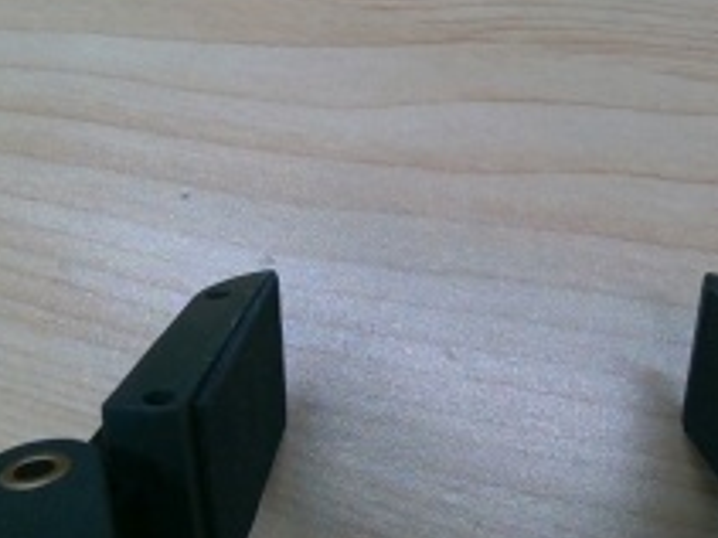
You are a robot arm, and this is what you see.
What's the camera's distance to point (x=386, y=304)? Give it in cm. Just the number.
11.9

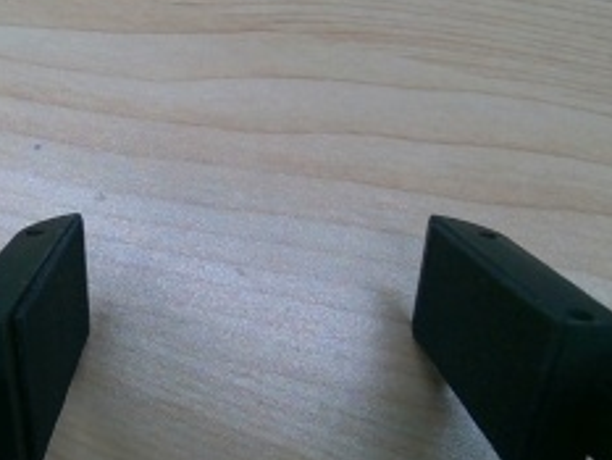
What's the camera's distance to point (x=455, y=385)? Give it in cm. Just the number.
8.7

